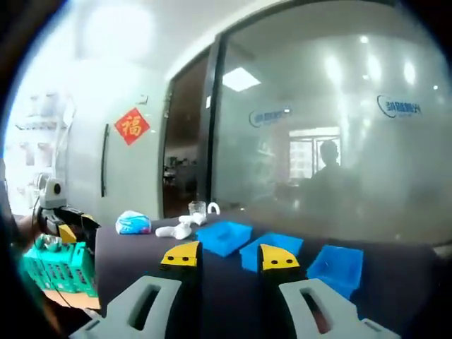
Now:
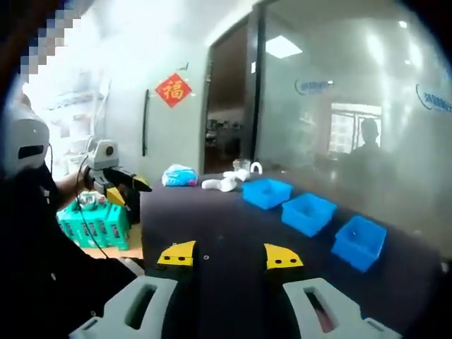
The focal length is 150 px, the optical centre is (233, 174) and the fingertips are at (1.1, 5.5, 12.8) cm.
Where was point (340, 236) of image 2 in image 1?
[311, 271]
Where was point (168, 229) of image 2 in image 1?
[127, 280]
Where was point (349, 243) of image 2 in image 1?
[323, 277]
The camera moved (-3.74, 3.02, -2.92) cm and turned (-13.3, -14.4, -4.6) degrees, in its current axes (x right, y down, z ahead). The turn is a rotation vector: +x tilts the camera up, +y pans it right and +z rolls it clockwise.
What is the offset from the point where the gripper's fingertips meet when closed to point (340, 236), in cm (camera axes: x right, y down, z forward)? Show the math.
Same point in image 1: (311, 271)
Lens distortion: too large to triangulate
Depth ≈ 24.1 cm
Right of the camera ≈ 22.8 cm
Down from the camera ≈ 13.3 cm
From the fingertips = (right, down, depth) - fingertips = (22.8, 13.3, 24.1) - (1.1, 5.5, 12.8) = (21.7, 7.8, 11.3) cm
Would the fingertips close on that exact spot? no
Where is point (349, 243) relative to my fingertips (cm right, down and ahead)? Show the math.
Same point in image 1: (323, 277)
Lens distortion: too large to triangulate
Depth ≈ 21.7 cm
Right of the camera ≈ 24.0 cm
Down from the camera ≈ 14.3 cm
From the fingertips = (right, down, depth) - fingertips = (24.0, 14.3, 21.7) - (1.1, 5.5, 12.8) = (22.9, 8.8, 8.9) cm
Would the fingertips close on that exact spot? no
